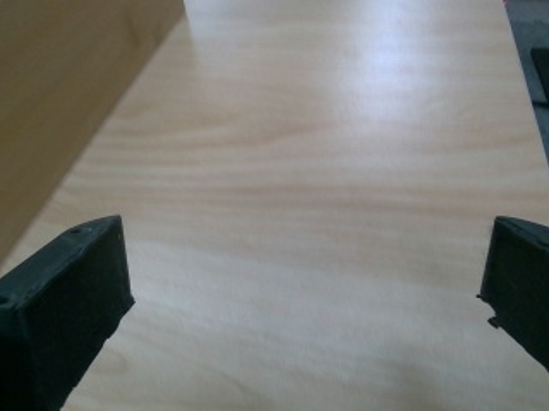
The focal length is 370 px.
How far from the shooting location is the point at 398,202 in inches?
6.29

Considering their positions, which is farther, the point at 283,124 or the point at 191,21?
the point at 191,21

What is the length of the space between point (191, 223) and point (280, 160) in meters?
0.05

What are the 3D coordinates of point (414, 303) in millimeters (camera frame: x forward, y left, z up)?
(133, -50, -35)

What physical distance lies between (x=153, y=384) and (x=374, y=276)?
3.39 inches

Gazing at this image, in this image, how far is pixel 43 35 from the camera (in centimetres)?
15.8

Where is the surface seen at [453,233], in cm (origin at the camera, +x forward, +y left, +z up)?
(14.9, -7.2, -1.1)

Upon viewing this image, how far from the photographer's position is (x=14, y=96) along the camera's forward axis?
0.15 m

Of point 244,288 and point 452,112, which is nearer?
point 244,288

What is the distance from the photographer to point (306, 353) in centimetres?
12.6

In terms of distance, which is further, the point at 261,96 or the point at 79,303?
the point at 261,96

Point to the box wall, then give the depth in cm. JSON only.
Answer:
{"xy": [6, 129], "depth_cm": 14.8}

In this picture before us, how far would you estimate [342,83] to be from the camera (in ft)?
0.69

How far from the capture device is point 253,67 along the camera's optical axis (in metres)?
0.23

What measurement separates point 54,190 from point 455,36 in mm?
244

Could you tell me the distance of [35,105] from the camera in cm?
15.9

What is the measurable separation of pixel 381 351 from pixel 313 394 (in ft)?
0.09

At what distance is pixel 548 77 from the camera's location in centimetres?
118.7
